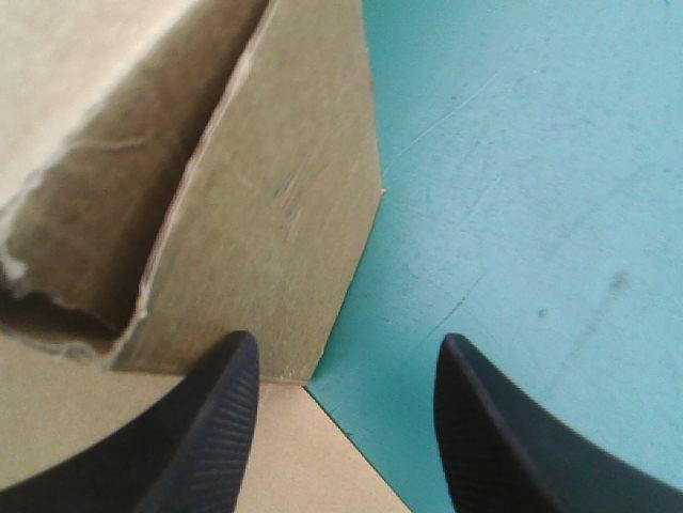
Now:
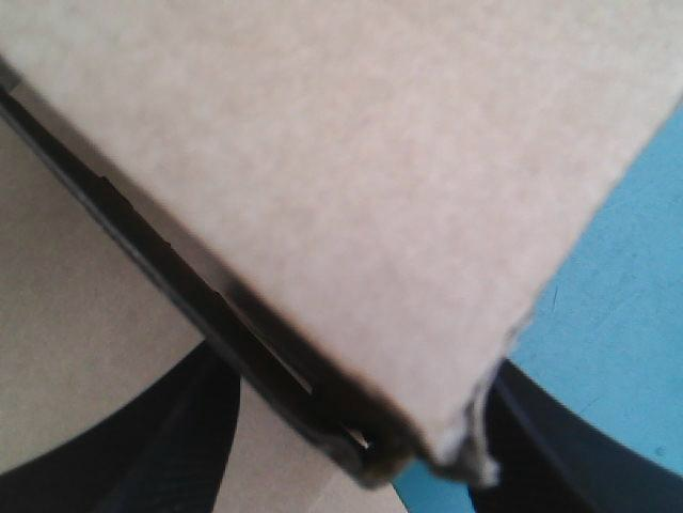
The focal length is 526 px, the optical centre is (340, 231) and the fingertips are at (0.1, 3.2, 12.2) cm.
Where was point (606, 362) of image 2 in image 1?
[483, 244]
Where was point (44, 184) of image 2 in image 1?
out of view
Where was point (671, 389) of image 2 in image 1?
[544, 254]
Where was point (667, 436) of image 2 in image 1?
[547, 299]
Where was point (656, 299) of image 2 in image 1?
[518, 177]
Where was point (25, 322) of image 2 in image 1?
out of view
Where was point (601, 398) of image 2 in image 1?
[482, 277]
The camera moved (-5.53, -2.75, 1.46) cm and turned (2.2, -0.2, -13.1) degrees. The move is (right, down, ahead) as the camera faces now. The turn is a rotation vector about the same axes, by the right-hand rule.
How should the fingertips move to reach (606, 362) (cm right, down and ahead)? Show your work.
Same point in image 1: (483, 244)
Lens distortion: small
With the camera's turn undone = (483, 244) rotated by (-2.2, 0.2, 13.1) degrees = (476, 297)
Parallax in x = 476 - 606 = -130 px
Pixels from centre = 476 - 340 = 136 px
Depth = (focal length * move right - pixels from centre * move ahead) / parallax = (526 * (-5.53) - 136 * 1.46) / (-130) = (-2908.78 - 198.56) / (-130) = -3107.34 / (-130) = 23.9 cm
Right of the camera = (x - centre x) * depth / focal length = (606 - 340) * 23.9 / 526 = 12.1 cm
Down from the camera = (y - centre y) * depth / focal length = (362 - 231) * 23.9 / 526 = 6.0 cm
Offset = (right, down, depth) - fingertips = (12.1, 6.0, 23.9) - (0.1, 3.2, 12.2) = (12.0, 2.8, 11.7) cm
Is that point where the fingertips would close? no
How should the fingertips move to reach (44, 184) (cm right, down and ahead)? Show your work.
Same point in image 1: out of view, so can't triangulate
Estimated depth ≈ 28.4 cm
Right of the camera ≈ -15.8 cm
Down from the camera ≈ -2.5 cm
Offset = (right, down, depth) - fingertips = (-15.8, -2.5, 28.4) - (0.1, 3.2, 12.2) = (-15.9, -5.7, 16.2) cm
Is that point where the fingertips would close? no
